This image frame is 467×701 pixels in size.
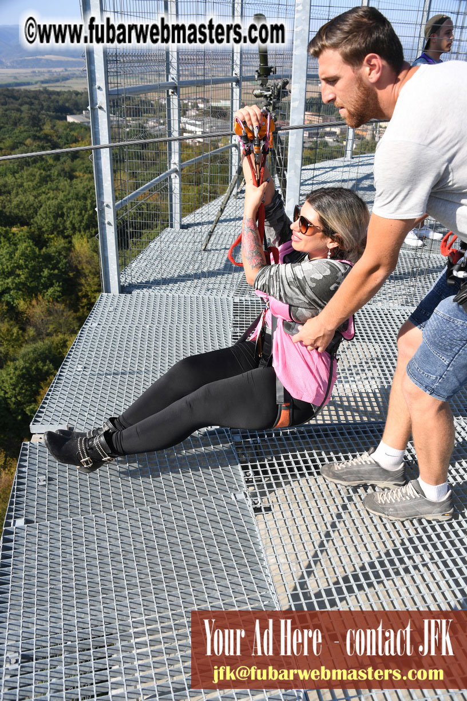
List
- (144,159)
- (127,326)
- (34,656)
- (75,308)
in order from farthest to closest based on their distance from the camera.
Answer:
1. (75,308)
2. (144,159)
3. (127,326)
4. (34,656)

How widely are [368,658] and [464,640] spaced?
27 cm

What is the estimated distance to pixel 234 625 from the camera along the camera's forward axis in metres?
1.41

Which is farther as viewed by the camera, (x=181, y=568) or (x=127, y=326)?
(x=127, y=326)

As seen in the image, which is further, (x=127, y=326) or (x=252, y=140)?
(x=127, y=326)

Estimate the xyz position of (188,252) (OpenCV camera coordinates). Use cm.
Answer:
(-37, -79, 425)

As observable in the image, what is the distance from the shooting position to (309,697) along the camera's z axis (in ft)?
4.15

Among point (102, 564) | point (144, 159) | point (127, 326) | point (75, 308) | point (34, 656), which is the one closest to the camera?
point (34, 656)

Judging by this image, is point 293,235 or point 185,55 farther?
point 185,55

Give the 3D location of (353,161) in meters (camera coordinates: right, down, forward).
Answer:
(1.56, -2.45, 6.82)

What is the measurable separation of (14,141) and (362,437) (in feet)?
160

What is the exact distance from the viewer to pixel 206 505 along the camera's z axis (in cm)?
182

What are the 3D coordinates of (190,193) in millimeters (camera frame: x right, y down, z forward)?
(-369, -1361, 4539)

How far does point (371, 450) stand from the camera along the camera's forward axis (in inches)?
77.4

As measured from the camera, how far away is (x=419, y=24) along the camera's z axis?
10.8 feet

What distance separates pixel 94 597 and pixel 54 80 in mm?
61626

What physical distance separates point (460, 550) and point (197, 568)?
842 millimetres

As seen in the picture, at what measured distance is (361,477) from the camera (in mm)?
1862

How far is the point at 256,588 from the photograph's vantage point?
1522mm

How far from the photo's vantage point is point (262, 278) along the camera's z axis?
5.60 feet

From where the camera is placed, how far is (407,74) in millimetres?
1288

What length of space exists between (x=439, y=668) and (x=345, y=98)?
1465mm

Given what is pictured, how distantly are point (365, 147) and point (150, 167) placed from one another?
304cm
